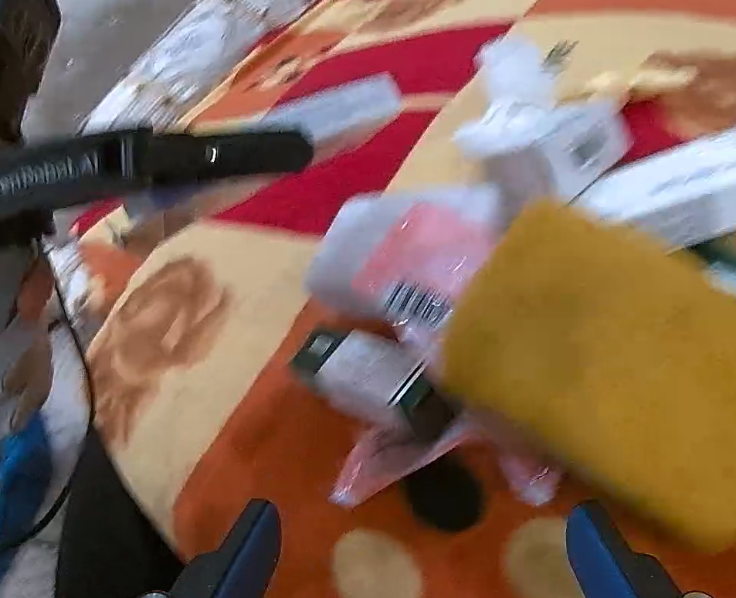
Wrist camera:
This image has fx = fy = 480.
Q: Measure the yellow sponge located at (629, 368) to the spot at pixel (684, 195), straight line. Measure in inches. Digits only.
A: 3.6
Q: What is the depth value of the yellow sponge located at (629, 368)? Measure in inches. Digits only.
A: 4.2
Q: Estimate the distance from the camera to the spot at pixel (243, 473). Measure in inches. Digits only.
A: 8.9
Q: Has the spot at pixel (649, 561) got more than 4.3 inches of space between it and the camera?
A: No.
